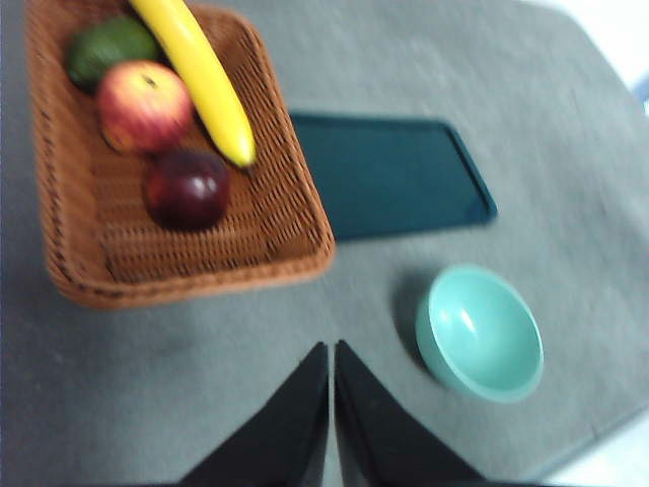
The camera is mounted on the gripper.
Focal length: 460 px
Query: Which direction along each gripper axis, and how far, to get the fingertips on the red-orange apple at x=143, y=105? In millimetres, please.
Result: 141 millimetres to the left, 47 millimetres up and 254 millimetres forward
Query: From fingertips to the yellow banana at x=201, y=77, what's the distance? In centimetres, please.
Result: 34.7 centimetres
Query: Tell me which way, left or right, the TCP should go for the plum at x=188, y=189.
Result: left
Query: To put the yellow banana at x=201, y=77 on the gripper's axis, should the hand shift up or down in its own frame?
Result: up
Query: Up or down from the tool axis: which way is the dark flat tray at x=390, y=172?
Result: down
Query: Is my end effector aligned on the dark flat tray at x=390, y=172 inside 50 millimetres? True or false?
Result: false
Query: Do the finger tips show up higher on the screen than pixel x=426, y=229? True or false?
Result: false
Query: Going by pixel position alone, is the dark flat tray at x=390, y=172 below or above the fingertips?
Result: above
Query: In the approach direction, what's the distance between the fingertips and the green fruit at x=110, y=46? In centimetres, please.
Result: 30.0 centimetres
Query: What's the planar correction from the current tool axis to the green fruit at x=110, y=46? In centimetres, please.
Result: 18.0 centimetres to the left and 9.0 centimetres up
